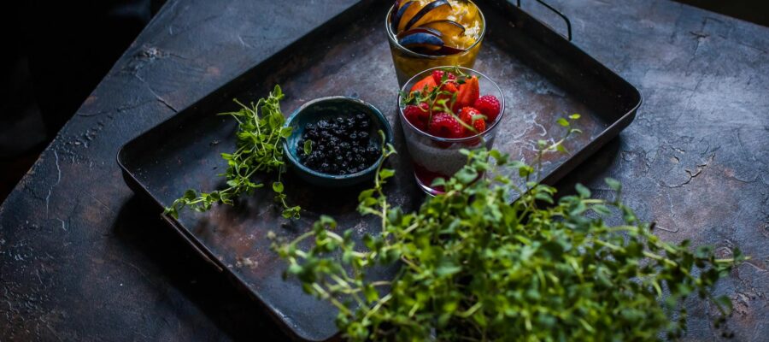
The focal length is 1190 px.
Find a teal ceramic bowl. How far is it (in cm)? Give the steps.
Position in the image: (328, 113)
Opposite edges: (285, 156), (384, 116)
Size in the image = √((384 - 285)² + (156 - 116)²) = 107 px
Actual size ≈ 8.8 cm
Depth = focal length × actual size / size in the image = 1190 × 8.8 / 107 = 97.9 cm
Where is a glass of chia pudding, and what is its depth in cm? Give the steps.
Position in the image: (448, 120)
Opposite edges: (417, 181), (472, 70)
Size in the image = √((472 - 417)² + (181 - 70)²) = 124 px
Actual size ≈ 9.6 cm
Depth = focal length × actual size / size in the image = 1190 × 9.6 / 124 = 92.1 cm
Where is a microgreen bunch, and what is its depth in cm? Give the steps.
Position in the image: (249, 157)
Opposite edges: (177, 217), (283, 94)
Size in the image = √((283 - 177)² + (217 - 94)²) = 162 px
Actual size ≈ 13.2 cm
Depth = focal length × actual size / size in the image = 1190 × 13.2 / 162 = 97.0 cm
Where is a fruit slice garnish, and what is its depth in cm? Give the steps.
Position in the image: (446, 27)
Opposite edges: (420, 26), (464, 31)
Size in the image = √((464 - 420)² + (31 - 26)²) = 44 px
Actual size ≈ 3.6 cm
Depth = focal length × actual size / size in the image = 1190 × 3.6 / 44 = 97.4 cm
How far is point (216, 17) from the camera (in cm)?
109.3
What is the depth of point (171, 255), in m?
0.944
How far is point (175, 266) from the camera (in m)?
0.939
